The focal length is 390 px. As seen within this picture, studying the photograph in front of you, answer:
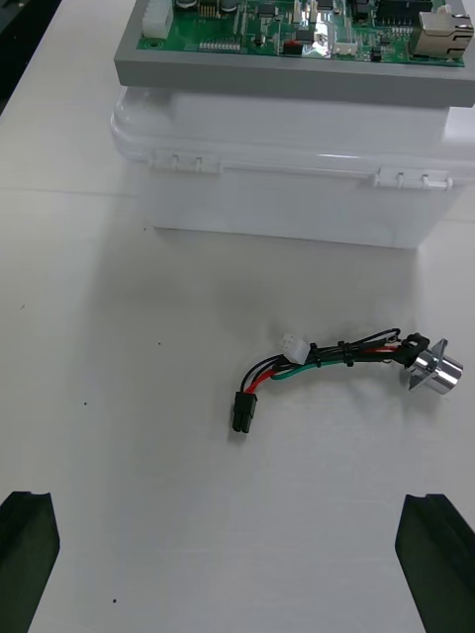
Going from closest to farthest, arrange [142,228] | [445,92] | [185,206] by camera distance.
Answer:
1. [445,92]
2. [185,206]
3. [142,228]

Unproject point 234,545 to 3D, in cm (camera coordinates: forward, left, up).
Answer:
(23.9, -0.1, -14.1)

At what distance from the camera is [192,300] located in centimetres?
31.5

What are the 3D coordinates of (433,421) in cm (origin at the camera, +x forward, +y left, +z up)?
(27.3, -14.3, -7.4)

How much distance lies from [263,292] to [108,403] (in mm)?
146

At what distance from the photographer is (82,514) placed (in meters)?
0.244

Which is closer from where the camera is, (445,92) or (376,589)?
(445,92)

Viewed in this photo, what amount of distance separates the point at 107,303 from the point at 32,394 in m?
0.087

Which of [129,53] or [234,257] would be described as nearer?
[129,53]

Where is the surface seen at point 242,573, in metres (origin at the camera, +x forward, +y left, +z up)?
(0.232, -0.007, -0.154)

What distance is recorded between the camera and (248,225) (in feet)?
1.065

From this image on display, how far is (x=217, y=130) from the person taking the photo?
239mm

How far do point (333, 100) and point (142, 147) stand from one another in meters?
0.122

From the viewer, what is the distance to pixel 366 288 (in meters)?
0.321

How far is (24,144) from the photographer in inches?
15.48

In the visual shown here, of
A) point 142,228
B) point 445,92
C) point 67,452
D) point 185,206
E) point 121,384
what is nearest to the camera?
point 445,92

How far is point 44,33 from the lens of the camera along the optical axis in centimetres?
48.8

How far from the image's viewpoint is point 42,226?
1.135 feet

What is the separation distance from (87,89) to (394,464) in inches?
19.02

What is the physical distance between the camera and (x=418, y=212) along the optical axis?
11.27 inches

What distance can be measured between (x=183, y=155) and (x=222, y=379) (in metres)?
0.157

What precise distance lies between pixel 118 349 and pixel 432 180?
24.7 centimetres

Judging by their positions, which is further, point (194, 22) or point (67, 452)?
point (67, 452)
